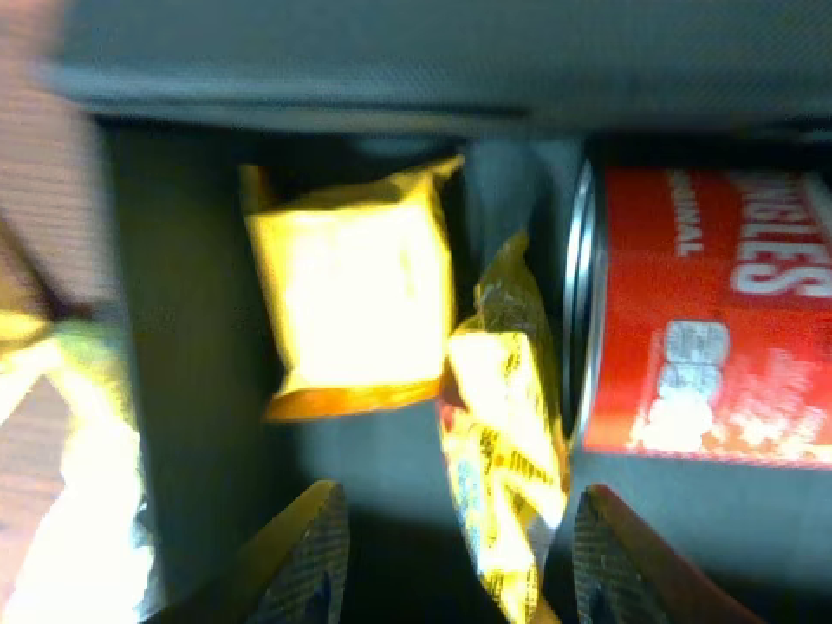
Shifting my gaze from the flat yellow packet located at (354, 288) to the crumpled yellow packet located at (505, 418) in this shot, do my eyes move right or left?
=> right
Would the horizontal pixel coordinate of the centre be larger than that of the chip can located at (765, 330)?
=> no
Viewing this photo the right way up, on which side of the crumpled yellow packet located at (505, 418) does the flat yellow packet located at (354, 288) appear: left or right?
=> left
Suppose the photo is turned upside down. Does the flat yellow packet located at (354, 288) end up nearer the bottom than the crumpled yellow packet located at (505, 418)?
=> yes
